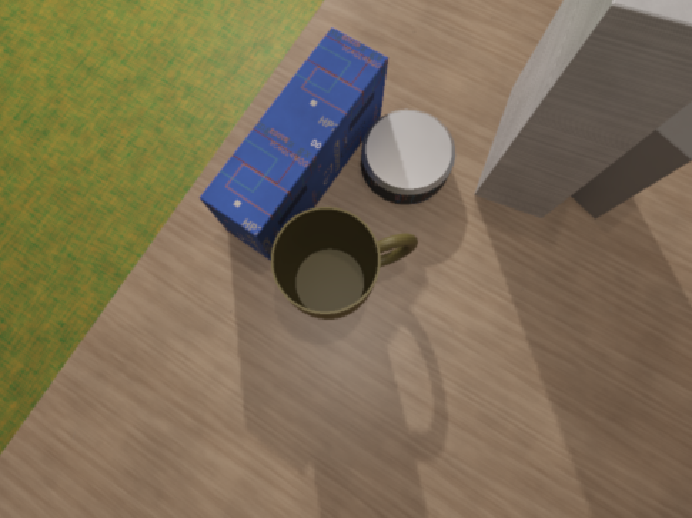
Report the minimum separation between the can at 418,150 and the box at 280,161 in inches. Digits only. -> 0.2
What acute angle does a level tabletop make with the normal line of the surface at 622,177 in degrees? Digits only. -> 0
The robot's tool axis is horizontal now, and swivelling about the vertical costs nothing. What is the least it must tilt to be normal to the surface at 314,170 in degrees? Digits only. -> 1
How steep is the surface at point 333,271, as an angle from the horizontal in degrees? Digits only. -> 0
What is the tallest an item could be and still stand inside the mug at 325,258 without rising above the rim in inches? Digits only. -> 3.8
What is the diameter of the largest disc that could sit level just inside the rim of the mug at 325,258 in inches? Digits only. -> 3.0
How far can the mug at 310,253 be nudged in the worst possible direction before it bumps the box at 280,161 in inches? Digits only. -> 0.5
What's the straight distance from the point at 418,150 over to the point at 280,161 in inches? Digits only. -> 5.4
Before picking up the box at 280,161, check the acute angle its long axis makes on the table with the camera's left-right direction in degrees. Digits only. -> 56
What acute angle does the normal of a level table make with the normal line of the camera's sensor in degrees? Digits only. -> 13
